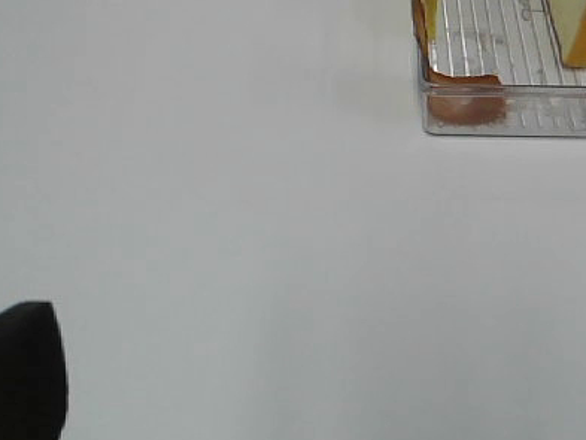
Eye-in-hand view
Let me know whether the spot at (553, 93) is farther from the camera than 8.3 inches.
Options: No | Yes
Yes
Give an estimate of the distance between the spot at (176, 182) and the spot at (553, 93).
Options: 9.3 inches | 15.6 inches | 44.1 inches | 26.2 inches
9.3 inches
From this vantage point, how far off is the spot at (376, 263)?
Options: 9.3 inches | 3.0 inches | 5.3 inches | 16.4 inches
16.4 inches
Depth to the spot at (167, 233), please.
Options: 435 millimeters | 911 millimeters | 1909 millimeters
435 millimeters
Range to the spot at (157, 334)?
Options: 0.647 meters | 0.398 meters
0.398 meters
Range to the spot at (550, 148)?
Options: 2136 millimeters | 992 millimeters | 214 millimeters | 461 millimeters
461 millimeters
